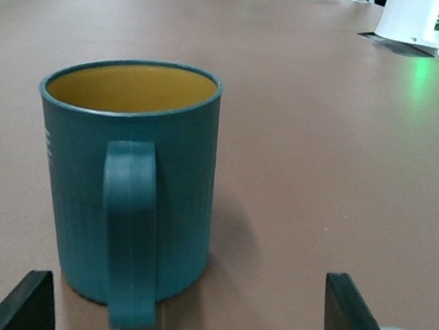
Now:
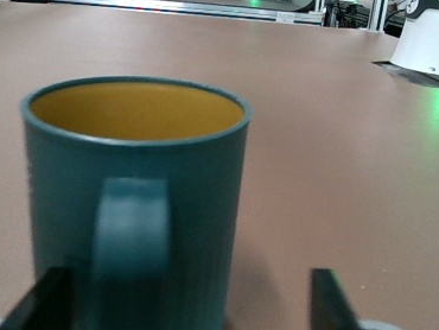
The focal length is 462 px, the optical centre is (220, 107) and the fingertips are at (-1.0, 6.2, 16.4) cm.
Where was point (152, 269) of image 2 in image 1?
[145, 210]
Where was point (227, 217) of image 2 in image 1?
[206, 172]
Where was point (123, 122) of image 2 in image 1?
[121, 98]
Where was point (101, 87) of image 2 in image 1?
[102, 69]
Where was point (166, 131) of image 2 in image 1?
[155, 104]
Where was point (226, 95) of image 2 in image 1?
[203, 74]
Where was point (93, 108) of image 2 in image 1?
[97, 87]
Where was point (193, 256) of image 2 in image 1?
[179, 198]
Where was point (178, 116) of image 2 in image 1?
[164, 92]
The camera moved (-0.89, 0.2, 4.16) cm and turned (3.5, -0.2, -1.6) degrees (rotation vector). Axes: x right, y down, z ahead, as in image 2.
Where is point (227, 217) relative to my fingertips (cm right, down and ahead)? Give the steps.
In image 1: (206, 172)
Lens distortion: small
With the camera's turn undone = (206, 172) rotated by (-3.5, 0.2, 1.6) degrees = (205, 201)
Shift in x = 205 - 227 = -22 px
Pixels from centre = 205 - 220 = -15 px
Depth = (focal length * move right - pixels from centre * move ahead) / shift = (462 * (-0.89) - (-15) * 4.16) / (-22) = (-411.18 - (-62.4)) / (-22) = -348.78 / (-22) = 15.9 cm
Right of the camera = (x - centre x) * depth / focal length = (227 - 220) * 15.9 / 462 = 0.2 cm
Down from the camera = (y - centre y) * depth / focal length = (217 - 107) * 15.9 / 462 = 3.8 cm
From the fingertips = (right, down, depth) - fingertips = (0.2, 3.8, 15.9) - (-1.0, 6.2, 16.4) = (1.2, -2.4, -0.5) cm
Between the fingers? no
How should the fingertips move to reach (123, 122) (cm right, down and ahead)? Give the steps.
In image 1: (121, 98)
Lens distortion: small
With the camera's turn undone = (121, 98) rotated by (-3.5, 0.2, 1.6) degrees = (123, 123)
Shift in y = 123 - 122 = 1 px, too small to triangulate
Estimated depth ~ 19.5 cm
Right of the camera = (x - centre x) * depth / focal length = (123 - 220) * 19.5 / 462 = -4.1 cm
Down from the camera = (y - centre y) * depth / focal length = (122 - 107) * 19.5 / 462 = 0.6 cm
From the fingertips = (right, down, depth) - fingertips = (-4.1, 0.6, 19.5) - (-1.0, 6.2, 16.4) = (-3.1, -5.6, 3.1) cm
Between the fingers? no
